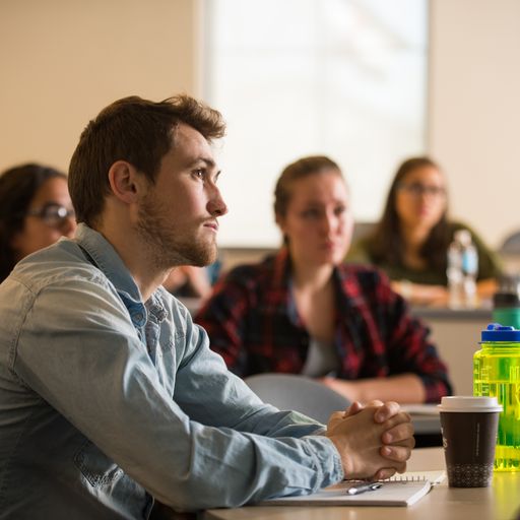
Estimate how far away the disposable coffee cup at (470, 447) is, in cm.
286.2
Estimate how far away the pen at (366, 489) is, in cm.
283.5
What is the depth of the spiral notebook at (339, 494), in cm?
276.5
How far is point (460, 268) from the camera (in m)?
7.400
